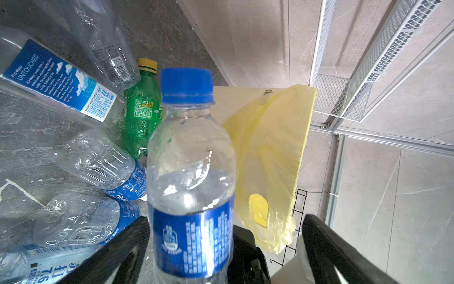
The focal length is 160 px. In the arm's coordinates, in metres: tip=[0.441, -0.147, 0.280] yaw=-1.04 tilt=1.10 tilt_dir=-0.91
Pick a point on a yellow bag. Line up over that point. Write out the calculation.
Yellow bag: pixel (267, 128)
Spot straight below the gripper: (224, 225)
Offset right in the picture ~ 0.148 m
Offset up in the picture ~ 0.012 m
Picture right, in the arm's axes = (cos(yaw), sin(yaw)) = (cos(-1.04), sin(-1.04)) = (0.506, -0.862)
Picture up, in the arm's axes = (-sin(yaw), cos(yaw)) = (0.862, 0.506)
Move = offset right * picture right + offset up * picture up = 0.148 * (0.506, -0.862) + 0.012 * (0.862, 0.506) = (0.085, -0.122) m
Goal = tip + move = (0.441, -0.147) + (0.085, -0.122) = (0.526, -0.269) m
Length of the move = sqrt(0.085**2 + (-0.122)**2) = 0.149 m
Lined up before the move (within 0.02 m)? 0.149 >= 0.02, so no
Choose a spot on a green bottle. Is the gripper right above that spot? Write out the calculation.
Green bottle: pixel (144, 107)
Spot straight below the gripper: (224, 225)
Offset right in the picture ~ 0.109 m (measured parallel to the ground, though from here the point appears left of the landing spot)
Offset up in the picture ~ 0.030 m
Picture right, in the arm's axes = (cos(yaw), sin(yaw)) = (cos(-1.04), sin(-1.04)) = (0.506, -0.862)
Picture up, in the arm's axes = (-sin(yaw), cos(yaw)) = (0.862, 0.506)
Move = offset right * picture right + offset up * picture up = 0.109 * (0.506, -0.862) + 0.030 * (0.862, 0.506) = (0.081, -0.079) m
Goal = tip + move = (0.441, -0.147) + (0.081, -0.079) = (0.522, -0.226) m
Length of the move = sqrt(0.081**2 + (-0.079)**2) = 0.113 m
Lined up (within 0.02 m)? 0.113 >= 0.02, so no
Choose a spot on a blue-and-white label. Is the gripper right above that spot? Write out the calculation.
Blue-and-white label: pixel (38, 70)
Spot straight below the gripper: (224, 225)
Offset right in the picture ~ 0.002 m
Offset up in the picture ~ 0.081 m
Picture right, in the arm's axes = (cos(yaw), sin(yaw)) = (cos(-1.04), sin(-1.04)) = (0.506, -0.862)
Picture up, in the arm's axes = (-sin(yaw), cos(yaw)) = (0.862, 0.506)
Move = offset right * picture right + offset up * picture up = 0.002 * (0.506, -0.862) + 0.081 * (0.862, 0.506) = (0.071, 0.039) m
Goal = tip + move = (0.441, -0.147) + (0.071, 0.039) = (0.512, -0.108) m
Length of the move = sqrt(0.071**2 + 0.039**2) = 0.081 m
Lined up (within 0.02 m)? 0.081 >= 0.02, so no
